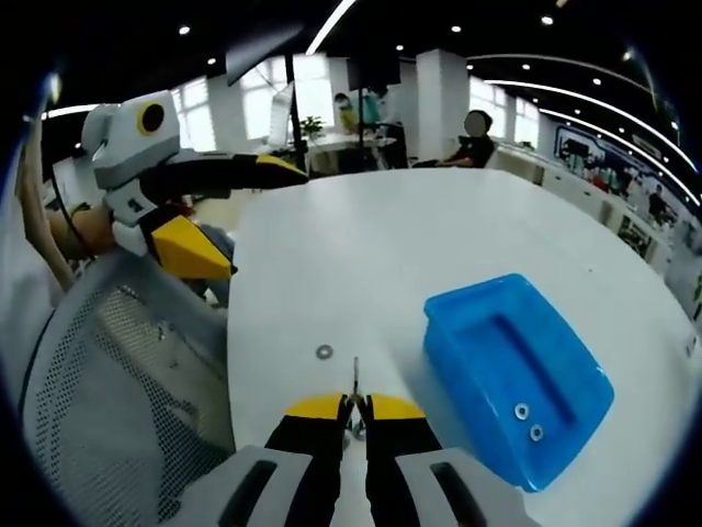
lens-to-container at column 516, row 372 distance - 0.164 m
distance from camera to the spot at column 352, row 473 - 0.121 m
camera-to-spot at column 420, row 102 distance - 3.009 m
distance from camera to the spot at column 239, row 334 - 0.224 m
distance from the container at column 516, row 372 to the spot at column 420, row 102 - 4.362 m
